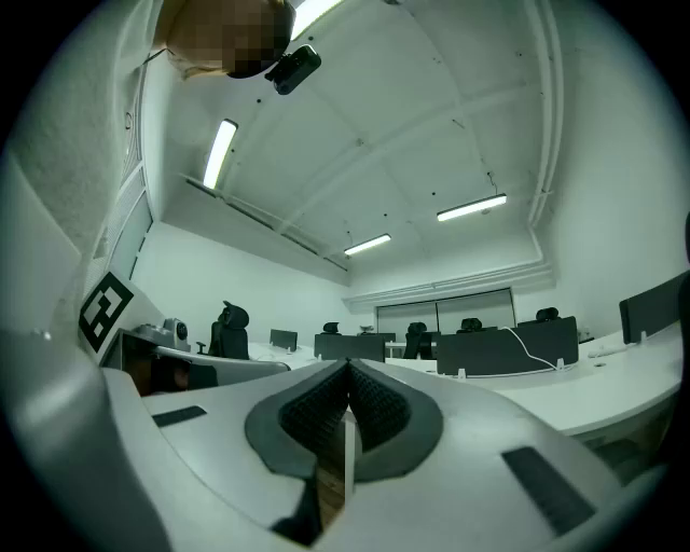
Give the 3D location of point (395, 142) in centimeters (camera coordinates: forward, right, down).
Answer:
(175.8, 62.1, -181.9)

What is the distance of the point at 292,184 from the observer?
270.1 centimetres

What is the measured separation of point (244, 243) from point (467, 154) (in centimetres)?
442.6

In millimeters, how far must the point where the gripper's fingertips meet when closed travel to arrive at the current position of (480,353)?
966

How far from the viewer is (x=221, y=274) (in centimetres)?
266.2

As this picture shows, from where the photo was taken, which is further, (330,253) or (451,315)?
(330,253)

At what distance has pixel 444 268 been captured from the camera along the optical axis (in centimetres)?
353.9

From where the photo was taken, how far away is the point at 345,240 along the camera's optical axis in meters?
4.397

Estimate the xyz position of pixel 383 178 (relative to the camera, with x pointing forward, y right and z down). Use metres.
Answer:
(2.488, 0.591, -1.715)

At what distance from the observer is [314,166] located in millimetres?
2350

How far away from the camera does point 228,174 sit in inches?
86.09

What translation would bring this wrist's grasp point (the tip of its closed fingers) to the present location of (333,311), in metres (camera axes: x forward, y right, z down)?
(4.419, -0.414, 0.859)

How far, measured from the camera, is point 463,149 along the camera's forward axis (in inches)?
67.35

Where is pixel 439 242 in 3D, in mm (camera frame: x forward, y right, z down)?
(3725, 2276, -924)

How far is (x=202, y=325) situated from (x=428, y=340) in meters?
4.048

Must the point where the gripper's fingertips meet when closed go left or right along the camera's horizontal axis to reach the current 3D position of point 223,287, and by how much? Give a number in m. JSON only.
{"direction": "left", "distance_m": 2.365}

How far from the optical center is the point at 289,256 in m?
3.954

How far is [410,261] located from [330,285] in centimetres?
232.3

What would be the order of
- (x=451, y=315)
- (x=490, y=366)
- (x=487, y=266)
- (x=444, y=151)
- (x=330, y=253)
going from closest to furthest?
(x=490, y=366) < (x=444, y=151) < (x=487, y=266) < (x=451, y=315) < (x=330, y=253)

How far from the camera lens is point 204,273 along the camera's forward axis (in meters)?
2.412

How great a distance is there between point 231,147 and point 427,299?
201.66 inches

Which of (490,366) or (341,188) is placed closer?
(490,366)

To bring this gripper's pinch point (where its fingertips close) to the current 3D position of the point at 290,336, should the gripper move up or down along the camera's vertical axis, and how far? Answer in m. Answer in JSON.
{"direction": "down", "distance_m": 0.681}

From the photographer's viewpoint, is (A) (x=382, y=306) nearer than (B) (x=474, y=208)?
No

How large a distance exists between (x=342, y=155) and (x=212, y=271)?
3041mm

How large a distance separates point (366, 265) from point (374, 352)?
408.1cm

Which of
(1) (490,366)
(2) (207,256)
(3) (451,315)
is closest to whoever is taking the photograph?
(1) (490,366)
